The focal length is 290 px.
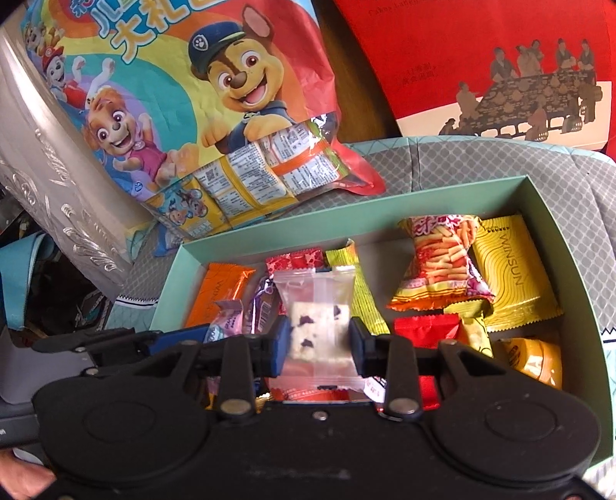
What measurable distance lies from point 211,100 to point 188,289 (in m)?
0.227

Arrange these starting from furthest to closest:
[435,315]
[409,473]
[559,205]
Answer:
1. [559,205]
2. [435,315]
3. [409,473]

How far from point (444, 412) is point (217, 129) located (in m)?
0.334

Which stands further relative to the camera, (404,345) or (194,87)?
(194,87)

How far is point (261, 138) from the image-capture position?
0.972 ft

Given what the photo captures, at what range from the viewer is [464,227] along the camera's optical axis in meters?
0.197

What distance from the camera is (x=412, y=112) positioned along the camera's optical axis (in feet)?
1.021

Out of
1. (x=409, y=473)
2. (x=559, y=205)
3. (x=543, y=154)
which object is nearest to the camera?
(x=409, y=473)

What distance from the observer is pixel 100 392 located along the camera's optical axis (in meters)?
0.049

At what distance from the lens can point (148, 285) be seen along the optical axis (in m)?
0.405

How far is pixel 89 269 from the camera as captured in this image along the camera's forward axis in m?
0.487

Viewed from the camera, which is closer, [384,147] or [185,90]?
[185,90]

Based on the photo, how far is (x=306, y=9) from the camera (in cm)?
21.4

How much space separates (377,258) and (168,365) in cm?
22.5

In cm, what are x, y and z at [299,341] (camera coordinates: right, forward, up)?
(-0.9, 13.3, -4.2)

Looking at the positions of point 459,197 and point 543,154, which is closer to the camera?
point 459,197

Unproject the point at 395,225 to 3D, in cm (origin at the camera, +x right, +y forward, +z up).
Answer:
(7.3, 26.4, 2.7)

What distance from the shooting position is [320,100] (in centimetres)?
27.6

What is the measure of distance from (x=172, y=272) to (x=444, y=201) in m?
0.294

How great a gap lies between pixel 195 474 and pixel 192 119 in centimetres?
35.4

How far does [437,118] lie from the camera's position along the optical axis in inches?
12.31

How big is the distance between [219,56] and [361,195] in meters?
0.239

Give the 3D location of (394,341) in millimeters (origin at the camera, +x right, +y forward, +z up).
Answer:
(26, 92, -30)
